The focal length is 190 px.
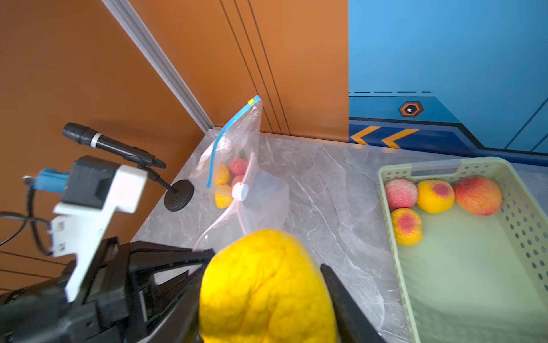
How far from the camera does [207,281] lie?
74 millimetres

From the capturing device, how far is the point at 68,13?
0.479 metres

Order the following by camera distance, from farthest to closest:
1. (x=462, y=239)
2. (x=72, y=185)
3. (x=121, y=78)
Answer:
(x=121, y=78) → (x=462, y=239) → (x=72, y=185)

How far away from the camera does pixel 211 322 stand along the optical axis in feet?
0.222

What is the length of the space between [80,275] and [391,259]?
0.474m

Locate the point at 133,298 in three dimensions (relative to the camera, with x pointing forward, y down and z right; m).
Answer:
(0.151, 0.096, -0.106)

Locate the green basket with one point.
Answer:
(400, 257)

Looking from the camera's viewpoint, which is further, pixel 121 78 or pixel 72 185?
pixel 121 78

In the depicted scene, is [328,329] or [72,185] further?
[72,185]

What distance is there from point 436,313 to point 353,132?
0.411 m

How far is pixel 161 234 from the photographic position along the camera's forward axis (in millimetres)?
625

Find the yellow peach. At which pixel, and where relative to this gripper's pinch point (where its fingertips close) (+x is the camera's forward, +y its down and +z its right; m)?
(266, 290), offset (-0.027, -0.010, -0.001)

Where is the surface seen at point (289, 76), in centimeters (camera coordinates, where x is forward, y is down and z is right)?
(51.6, -22.8, 5.8)

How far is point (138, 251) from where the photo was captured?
176mm

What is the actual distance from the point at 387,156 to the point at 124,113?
0.800 metres

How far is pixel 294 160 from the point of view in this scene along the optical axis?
24.10 inches

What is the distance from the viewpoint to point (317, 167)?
571 mm

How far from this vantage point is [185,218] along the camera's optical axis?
2.060 ft

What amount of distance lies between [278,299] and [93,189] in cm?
14.7
